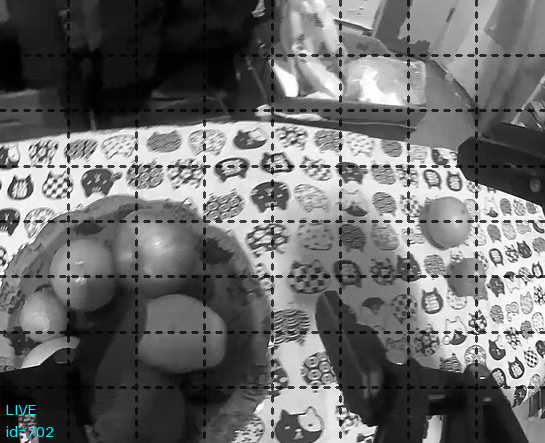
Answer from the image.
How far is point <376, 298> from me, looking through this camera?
About 0.304 meters

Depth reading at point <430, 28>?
About 1.424 meters

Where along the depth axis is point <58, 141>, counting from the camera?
About 0.293 meters

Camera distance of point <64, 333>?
About 0.205 meters

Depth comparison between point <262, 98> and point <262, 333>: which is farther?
Point <262, 98>

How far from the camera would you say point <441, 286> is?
About 0.346 meters

